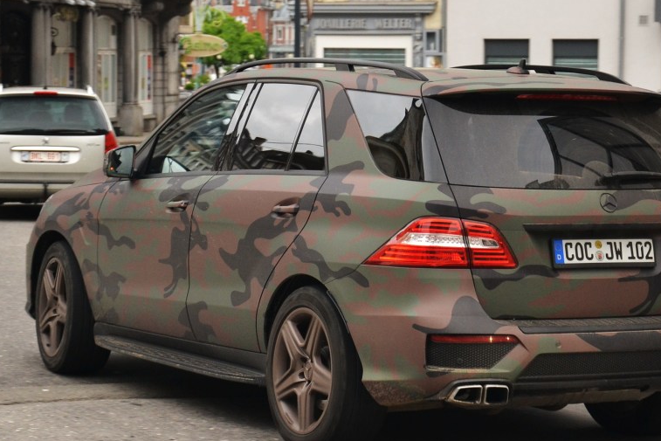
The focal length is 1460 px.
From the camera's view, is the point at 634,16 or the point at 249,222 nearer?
the point at 249,222

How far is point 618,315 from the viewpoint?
578 centimetres

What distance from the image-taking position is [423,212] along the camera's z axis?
5.67 m

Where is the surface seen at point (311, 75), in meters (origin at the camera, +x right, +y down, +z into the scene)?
(-0.09, -0.66, 6.62)

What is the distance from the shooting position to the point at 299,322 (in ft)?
20.3

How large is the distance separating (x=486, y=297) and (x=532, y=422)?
1.59m

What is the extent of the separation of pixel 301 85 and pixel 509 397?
1880 mm

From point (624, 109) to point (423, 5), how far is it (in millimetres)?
29826

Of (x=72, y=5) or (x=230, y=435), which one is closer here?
(x=230, y=435)

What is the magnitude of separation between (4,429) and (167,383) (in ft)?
4.67

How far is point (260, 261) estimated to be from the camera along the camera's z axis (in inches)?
252

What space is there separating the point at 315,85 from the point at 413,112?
74 centimetres

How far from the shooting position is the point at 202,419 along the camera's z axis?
692 centimetres

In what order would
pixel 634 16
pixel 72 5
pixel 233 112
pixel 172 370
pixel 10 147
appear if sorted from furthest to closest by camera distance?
pixel 72 5, pixel 634 16, pixel 10 147, pixel 172 370, pixel 233 112

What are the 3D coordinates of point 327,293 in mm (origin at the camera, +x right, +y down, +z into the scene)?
(-14, 301, 6013)

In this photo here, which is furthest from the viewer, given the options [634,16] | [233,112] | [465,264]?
[634,16]

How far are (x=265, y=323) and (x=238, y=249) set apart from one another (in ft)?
1.25

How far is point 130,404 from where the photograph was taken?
7269mm

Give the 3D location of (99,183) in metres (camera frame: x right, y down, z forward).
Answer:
(-1.26, -0.20, 8.03)

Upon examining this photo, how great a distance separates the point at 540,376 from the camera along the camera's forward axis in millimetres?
5566

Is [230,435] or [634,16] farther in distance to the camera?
[634,16]

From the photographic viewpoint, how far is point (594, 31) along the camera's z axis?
112ft

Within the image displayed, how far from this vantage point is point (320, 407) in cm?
609
